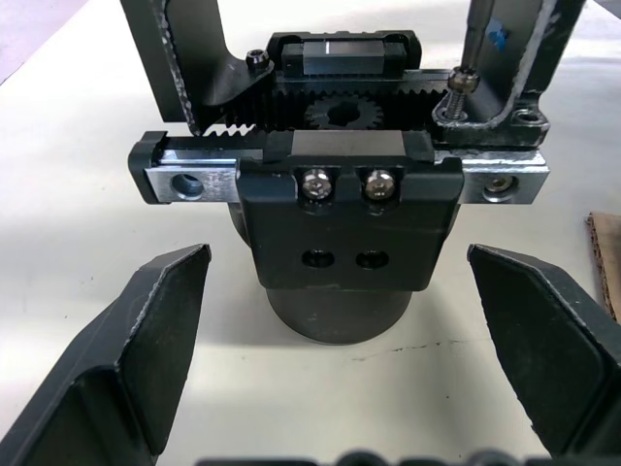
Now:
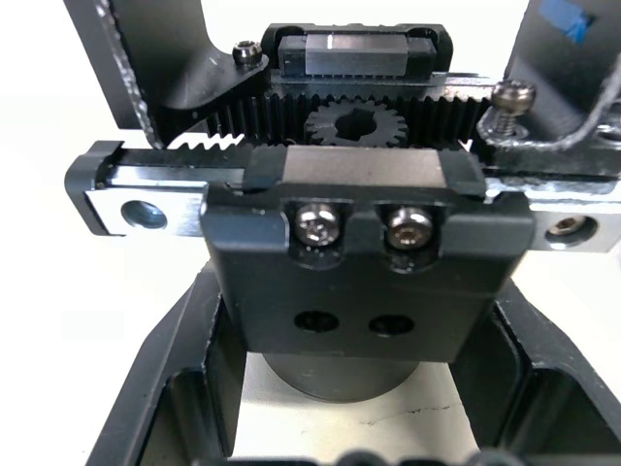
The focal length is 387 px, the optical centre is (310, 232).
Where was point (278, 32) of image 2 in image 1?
[280, 40]
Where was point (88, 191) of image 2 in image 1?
[147, 169]
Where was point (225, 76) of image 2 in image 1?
[241, 78]
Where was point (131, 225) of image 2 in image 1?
[176, 195]
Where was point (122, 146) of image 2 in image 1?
[166, 134]
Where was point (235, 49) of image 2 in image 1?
[248, 57]
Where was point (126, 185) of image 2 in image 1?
[174, 164]
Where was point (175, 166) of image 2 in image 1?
[208, 148]
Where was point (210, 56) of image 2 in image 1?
[228, 63]
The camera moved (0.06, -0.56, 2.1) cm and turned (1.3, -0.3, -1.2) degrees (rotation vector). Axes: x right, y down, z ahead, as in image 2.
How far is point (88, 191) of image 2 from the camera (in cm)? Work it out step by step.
Match in image 1: (147, 169)
Lens distortion: small
Corrected for the turn = (147, 169) rotated by (-1.3, 0.3, 1.2) degrees = (151, 175)
Shift in x = 151 - 88 = 63 px
Pixels from centre = 151 - 310 = -159 px
Depth = (focal length * move right - pixels from centre * move ahead) / shift = (387 * 0.06 - (-159) * 2.1) / 63 = (23.22 - (-333.9)) / 63 = 357.12 / 63 = 5.7 cm
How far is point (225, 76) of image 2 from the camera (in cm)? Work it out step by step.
Match in image 1: (241, 78)
Lens distortion: small
Corrected for the turn = (241, 78) rotated by (-1.3, 0.3, 1.2) degrees = (247, 87)
Shift in x = 247 - 225 = 22 px
Pixels from centre = 247 - 310 = -63 px
Depth = (focal length * move right - pixels from centre * move ahead) / shift = (387 * 0.06 - (-63) * 2.1) / 22 = (23.22 - (-132.3)) / 22 = 155.52 / 22 = 7.1 cm
